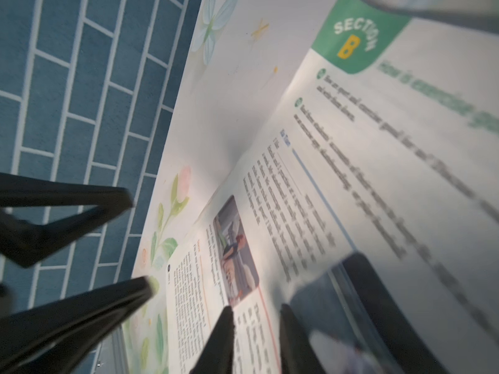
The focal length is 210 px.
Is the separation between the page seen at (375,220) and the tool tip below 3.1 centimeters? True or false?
false
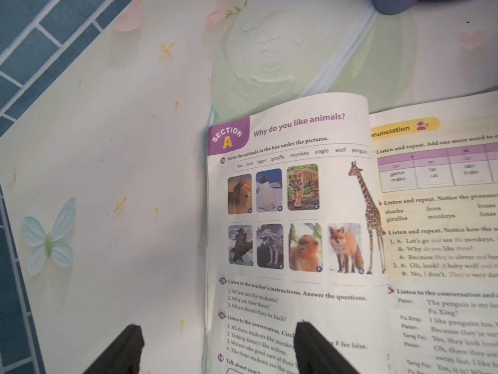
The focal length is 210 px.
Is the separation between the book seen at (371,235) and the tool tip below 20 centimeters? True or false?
true
